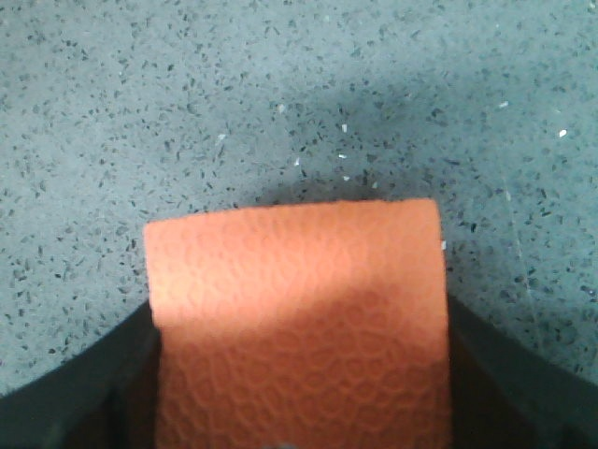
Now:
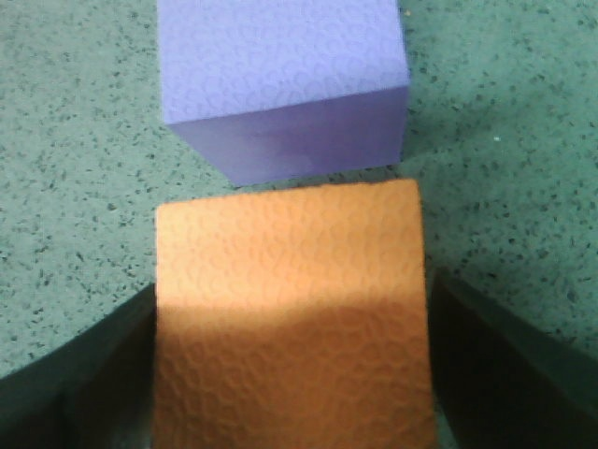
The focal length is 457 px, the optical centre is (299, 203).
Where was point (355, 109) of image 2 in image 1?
out of view
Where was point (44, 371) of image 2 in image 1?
on the gripper
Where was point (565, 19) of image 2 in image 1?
[19, 33]
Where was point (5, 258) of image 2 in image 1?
out of view
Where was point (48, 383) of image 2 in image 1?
on the gripper
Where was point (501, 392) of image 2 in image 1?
on the gripper
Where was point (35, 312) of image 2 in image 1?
out of view
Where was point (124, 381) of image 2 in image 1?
on the gripper
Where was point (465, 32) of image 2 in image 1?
out of view
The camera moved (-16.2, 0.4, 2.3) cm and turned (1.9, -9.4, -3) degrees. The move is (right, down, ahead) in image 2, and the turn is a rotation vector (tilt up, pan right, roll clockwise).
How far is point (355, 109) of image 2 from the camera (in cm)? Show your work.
In image 1: out of view, so can't triangulate
Depth ≈ 11.4 cm
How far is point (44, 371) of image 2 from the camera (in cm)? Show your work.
In image 1: it moves with the camera, so can't triangulate
Depth ≈ 7.2 cm
